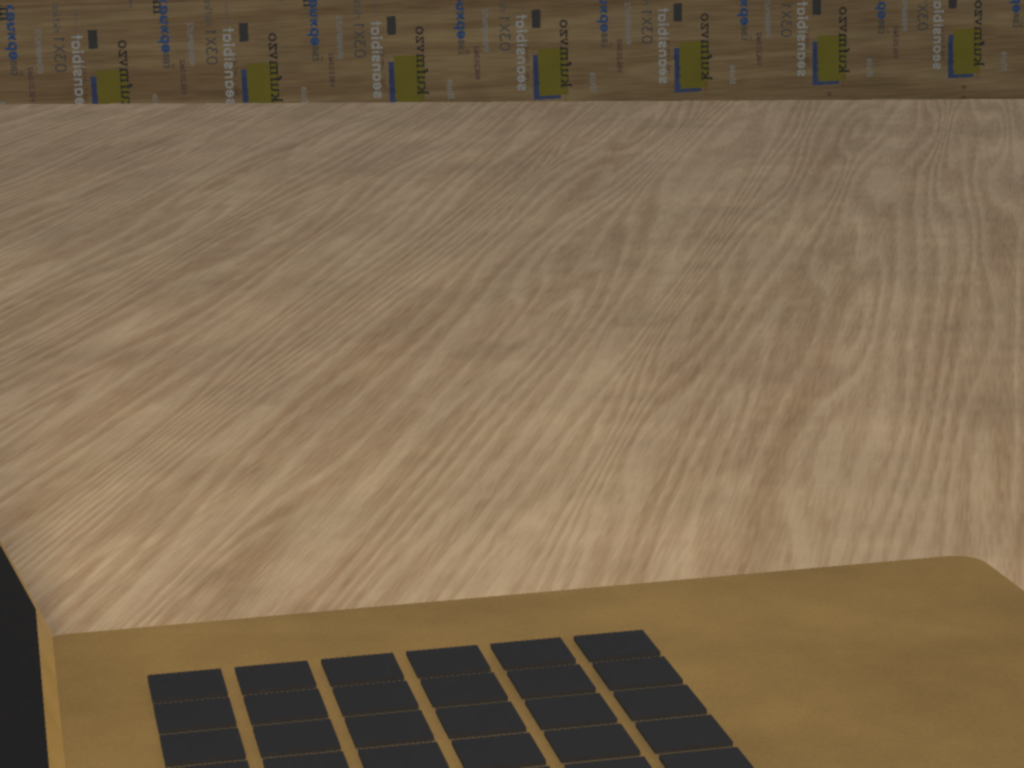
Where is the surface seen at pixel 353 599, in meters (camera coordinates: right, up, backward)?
(-0.040, -0.054, -0.661)

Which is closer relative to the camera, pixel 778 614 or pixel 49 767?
pixel 49 767

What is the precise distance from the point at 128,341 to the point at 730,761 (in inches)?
20.14

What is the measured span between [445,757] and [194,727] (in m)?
0.055

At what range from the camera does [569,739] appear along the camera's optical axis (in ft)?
1.720

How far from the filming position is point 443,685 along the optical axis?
1.829 feet

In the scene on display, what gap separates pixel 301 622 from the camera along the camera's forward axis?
605 millimetres

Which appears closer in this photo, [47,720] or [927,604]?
[47,720]

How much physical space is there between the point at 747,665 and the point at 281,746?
0.351ft

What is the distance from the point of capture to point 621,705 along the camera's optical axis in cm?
54.4

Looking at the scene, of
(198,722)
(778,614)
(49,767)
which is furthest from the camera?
(778,614)

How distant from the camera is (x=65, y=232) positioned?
122.4 cm

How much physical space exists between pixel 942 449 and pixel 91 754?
344 millimetres

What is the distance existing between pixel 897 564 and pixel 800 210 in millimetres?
605

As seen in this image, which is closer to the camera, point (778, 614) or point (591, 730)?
point (591, 730)

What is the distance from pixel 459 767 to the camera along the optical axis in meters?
0.514

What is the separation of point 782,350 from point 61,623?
35.8cm

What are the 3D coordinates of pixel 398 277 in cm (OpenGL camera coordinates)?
(-4.7, 4.4, -108.9)

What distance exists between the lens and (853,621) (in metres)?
0.595

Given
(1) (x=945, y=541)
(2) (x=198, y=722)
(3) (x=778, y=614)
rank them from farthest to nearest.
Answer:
(1) (x=945, y=541) → (3) (x=778, y=614) → (2) (x=198, y=722)

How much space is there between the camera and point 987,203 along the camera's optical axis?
4.039 feet

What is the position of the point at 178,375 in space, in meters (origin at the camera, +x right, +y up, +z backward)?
(-0.117, 0.003, -0.919)

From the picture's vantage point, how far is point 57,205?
1305 millimetres
